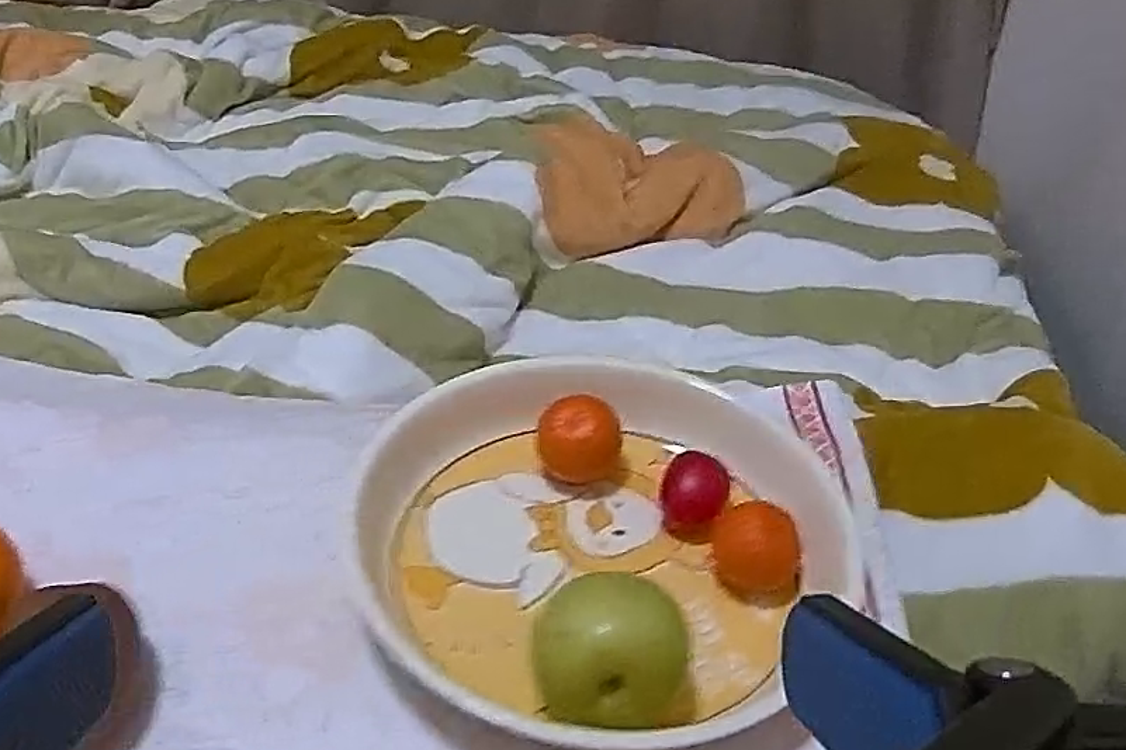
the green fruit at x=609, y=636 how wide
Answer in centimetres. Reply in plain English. To grasp the green fruit at x=609, y=636, the gripper must open about 5.2 cm.
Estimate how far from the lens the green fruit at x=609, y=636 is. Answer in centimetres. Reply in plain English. The estimated depth of the green fruit at x=609, y=636 from the camera is 32.7 cm.
